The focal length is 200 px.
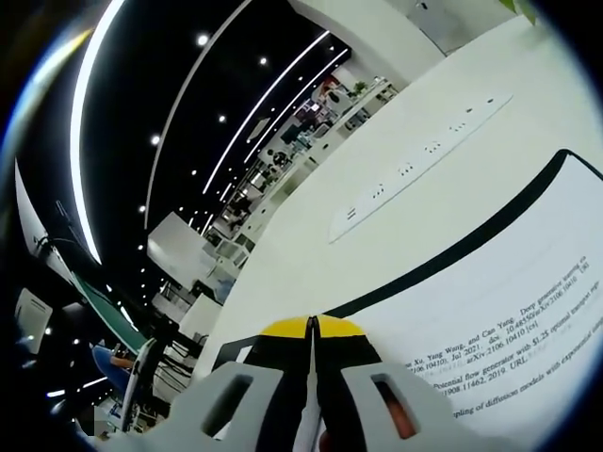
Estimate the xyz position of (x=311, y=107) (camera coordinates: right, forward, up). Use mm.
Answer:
(62, 4173, 2982)

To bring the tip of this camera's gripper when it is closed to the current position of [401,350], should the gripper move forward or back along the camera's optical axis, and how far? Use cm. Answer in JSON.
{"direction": "back", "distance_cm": 5.2}

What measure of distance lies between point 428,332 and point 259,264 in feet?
1.466

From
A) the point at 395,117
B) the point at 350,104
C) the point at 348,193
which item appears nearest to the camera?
the point at 348,193

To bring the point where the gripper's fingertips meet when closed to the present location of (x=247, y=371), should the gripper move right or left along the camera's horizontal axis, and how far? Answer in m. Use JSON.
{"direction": "left", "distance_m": 0.025}

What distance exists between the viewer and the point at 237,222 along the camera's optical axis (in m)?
4.811

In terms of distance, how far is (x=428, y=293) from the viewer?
3.30 inches

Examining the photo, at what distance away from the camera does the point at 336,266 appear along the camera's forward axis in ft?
0.633

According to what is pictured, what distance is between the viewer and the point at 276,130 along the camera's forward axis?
17.377 ft

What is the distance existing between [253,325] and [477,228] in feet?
0.918

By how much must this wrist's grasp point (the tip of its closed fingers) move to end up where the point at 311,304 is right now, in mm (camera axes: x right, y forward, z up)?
(-2, 56, -8)

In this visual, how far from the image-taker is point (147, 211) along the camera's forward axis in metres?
3.068

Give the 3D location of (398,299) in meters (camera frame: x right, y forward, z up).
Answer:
(0.049, 0.098, -0.038)

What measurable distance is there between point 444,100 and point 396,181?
0.206m

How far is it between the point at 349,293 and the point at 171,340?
53.6 cm

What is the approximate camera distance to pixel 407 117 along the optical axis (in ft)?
1.035

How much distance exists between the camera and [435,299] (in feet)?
0.253

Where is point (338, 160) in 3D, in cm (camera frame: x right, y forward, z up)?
(8.7, 54.9, 20.4)

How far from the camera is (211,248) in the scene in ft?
11.397

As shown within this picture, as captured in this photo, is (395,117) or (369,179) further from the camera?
(395,117)

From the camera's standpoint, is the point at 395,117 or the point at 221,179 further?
the point at 221,179

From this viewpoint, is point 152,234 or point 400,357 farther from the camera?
point 152,234

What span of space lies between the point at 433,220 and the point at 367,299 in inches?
2.86

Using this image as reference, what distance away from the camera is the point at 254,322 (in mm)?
259

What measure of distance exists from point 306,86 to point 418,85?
20.789 feet

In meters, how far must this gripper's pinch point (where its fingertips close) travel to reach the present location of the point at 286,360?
0.064

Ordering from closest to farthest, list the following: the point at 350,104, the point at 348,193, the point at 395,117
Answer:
1. the point at 348,193
2. the point at 395,117
3. the point at 350,104
